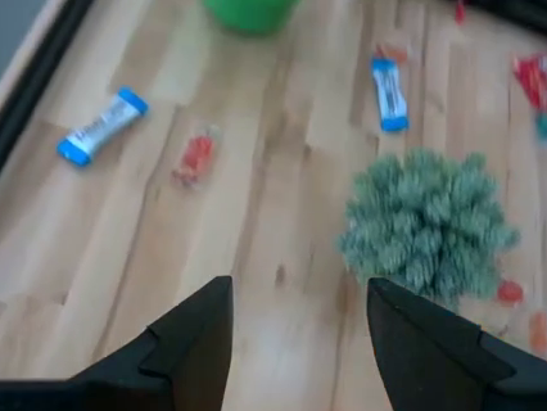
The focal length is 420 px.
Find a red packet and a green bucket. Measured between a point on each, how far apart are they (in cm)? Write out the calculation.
Red packet: pixel (193, 167), depth ≈ 42.5 cm
Green bucket: pixel (253, 8), depth ≈ 44.7 cm
Gap across the image ≈ 18.6 cm
Depth gap = 44.7 - 42.5 = 2.2 cm
Straight-line distance = √(gap across the image² + depth gap²) = √(18.6² + 2.2²) = 18.7 cm
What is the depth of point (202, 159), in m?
0.430
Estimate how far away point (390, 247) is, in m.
0.320
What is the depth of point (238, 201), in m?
0.424
